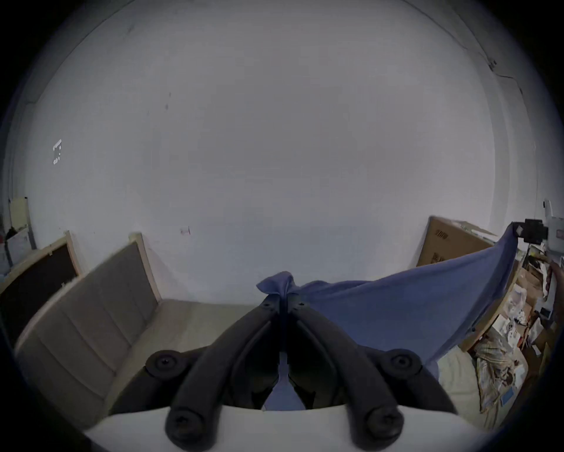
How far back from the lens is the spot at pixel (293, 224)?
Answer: approximately 0.655m
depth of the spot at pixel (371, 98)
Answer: approximately 0.513m
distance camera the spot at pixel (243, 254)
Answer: approximately 0.675m
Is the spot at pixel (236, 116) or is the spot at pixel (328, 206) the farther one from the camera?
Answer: the spot at pixel (328, 206)
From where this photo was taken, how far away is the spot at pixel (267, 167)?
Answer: approximately 0.582m
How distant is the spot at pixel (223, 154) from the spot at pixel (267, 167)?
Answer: approximately 0.169m
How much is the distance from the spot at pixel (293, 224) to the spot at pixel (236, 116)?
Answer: approximately 0.472m
